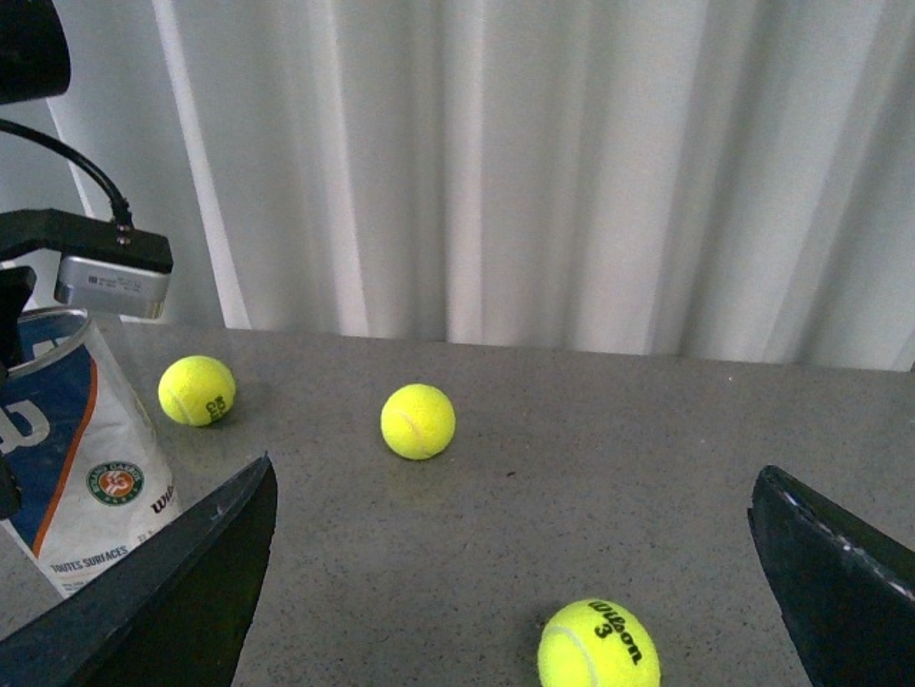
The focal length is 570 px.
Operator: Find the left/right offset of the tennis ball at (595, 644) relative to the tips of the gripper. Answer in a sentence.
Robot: The left/right gap between the gripper fingers and the tennis ball at (595, 644) measures 6.5 centimetres to the right.
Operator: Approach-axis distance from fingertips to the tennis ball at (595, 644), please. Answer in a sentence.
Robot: Ignoring sideways offset, the tennis ball at (595, 644) is ahead of the fingertips along the gripper's pointing direction by 10.8 centimetres.
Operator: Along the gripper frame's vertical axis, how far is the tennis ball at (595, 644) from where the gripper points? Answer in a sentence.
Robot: Relative to where the jaws point in the wrist view, the tennis ball at (595, 644) is 21.9 centimetres down.
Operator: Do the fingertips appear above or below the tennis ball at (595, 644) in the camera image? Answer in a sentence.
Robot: The fingertips appear above the tennis ball at (595, 644) in the camera image.
